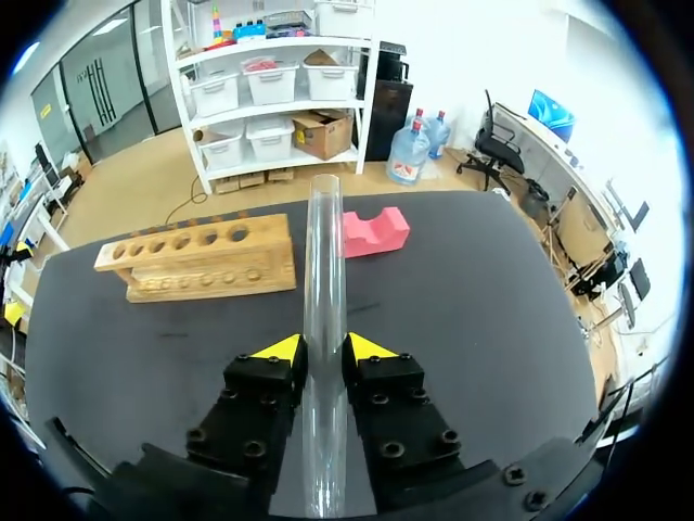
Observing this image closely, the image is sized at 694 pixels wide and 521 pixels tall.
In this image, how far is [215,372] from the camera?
19.0 cm

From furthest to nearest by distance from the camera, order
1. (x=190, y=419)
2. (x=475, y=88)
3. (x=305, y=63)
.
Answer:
(x=475, y=88)
(x=305, y=63)
(x=190, y=419)

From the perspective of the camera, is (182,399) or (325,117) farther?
(325,117)

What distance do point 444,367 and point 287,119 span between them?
1.57m

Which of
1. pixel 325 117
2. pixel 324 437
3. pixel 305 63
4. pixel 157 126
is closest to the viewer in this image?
pixel 324 437

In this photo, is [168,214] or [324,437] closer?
[324,437]

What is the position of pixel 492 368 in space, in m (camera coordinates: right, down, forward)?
(0.194, 0.140, 0.201)

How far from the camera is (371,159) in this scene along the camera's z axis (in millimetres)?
1741

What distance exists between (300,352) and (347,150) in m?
1.67

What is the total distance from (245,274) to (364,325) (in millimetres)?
143

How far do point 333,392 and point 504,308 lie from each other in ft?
0.94

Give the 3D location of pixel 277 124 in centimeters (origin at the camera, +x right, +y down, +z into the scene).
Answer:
(-36.0, -83.8, 130.0)

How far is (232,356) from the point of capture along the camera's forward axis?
20.4 centimetres

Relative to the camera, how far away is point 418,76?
142.6 centimetres

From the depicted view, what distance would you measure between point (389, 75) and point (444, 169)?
95.9 cm

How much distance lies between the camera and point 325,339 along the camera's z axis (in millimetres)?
106

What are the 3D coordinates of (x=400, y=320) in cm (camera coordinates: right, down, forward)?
(7.6, 7.5, 24.0)

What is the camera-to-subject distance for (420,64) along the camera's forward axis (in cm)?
132.4

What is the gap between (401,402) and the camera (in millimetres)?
63

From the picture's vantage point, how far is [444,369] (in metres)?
0.20

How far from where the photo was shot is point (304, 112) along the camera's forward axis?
136.6cm

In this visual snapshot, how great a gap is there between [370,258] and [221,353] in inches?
8.18

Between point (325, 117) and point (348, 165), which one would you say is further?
point (348, 165)
